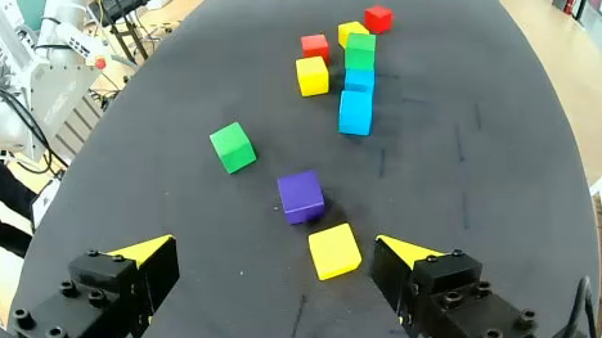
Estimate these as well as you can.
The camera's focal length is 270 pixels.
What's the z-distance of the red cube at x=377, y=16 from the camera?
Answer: 34.1cm.
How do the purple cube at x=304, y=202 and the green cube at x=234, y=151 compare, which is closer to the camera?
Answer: The purple cube.
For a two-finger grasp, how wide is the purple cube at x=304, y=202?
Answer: 3.0cm.
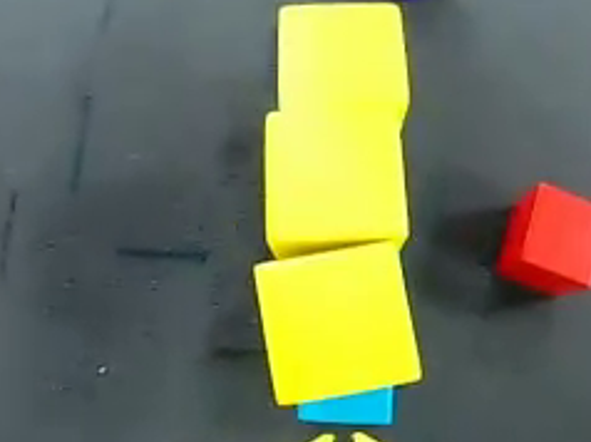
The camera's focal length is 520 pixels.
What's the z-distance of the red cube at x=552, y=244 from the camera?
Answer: 17.4cm.
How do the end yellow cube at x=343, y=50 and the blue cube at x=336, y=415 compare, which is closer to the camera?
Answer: The end yellow cube.
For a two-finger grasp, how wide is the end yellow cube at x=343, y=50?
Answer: 3.0cm.
